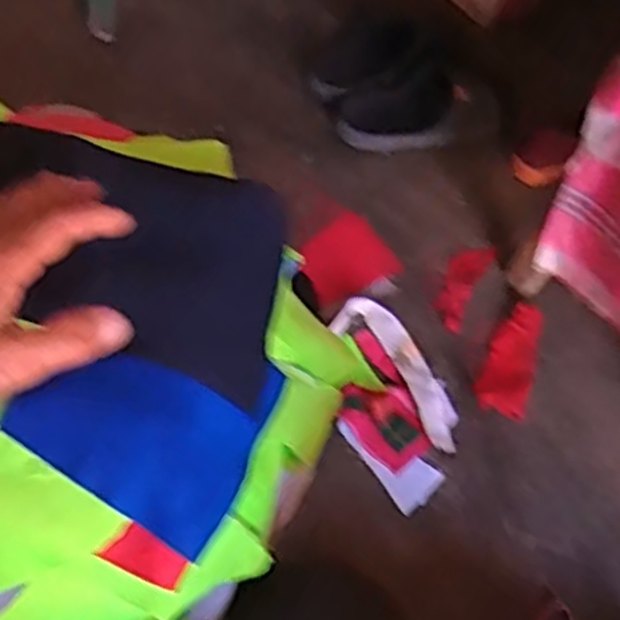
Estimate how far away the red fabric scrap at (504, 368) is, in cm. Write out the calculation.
Edge pixels: (526, 302), (496, 411)
True span ≈ 13.5 cm
Span in the image = √((526 - 496)² + (411 - 302)²) = 113 px
Focal length ≈ 810 px
Distance from the camera = focal length · true span / span in the image = 810 · 13.5 / 113 = 96.8 cm
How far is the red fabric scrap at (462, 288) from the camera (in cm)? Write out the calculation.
Edge pixels: (491, 248), (450, 331)
True span ≈ 11.8 cm
Span in the image = √((491 - 450)² + (331 - 248)²) = 93 px
Distance from the camera = focal length · true span / span in the image = 810 · 11.8 / 93 = 102.8 cm
